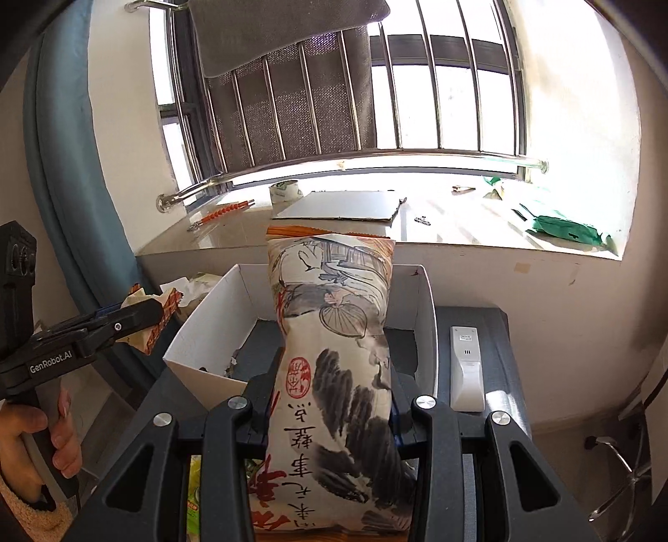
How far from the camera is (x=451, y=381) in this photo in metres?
0.290

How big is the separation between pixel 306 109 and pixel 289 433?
2.781ft

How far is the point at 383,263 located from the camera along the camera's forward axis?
0.357 feet

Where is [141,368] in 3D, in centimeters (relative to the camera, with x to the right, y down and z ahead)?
(-60.9, 26.0, 64.3)

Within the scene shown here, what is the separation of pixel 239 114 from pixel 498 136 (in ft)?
2.800

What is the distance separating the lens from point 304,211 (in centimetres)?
56.8

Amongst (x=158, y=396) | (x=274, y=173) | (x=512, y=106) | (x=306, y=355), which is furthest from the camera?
(x=274, y=173)

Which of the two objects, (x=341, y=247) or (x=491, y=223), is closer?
(x=341, y=247)

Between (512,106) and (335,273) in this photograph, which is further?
(512,106)

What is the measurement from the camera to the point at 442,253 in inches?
14.56

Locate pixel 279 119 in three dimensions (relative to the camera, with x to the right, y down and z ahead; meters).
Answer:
(-0.163, -0.552, 0.696)

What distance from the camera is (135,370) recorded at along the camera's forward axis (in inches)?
24.67

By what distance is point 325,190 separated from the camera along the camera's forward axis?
70.6cm

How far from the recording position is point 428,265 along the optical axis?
1.273ft

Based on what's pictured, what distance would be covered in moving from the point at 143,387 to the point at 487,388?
948 millimetres

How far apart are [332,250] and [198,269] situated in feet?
1.699

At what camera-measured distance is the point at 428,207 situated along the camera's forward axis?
499mm
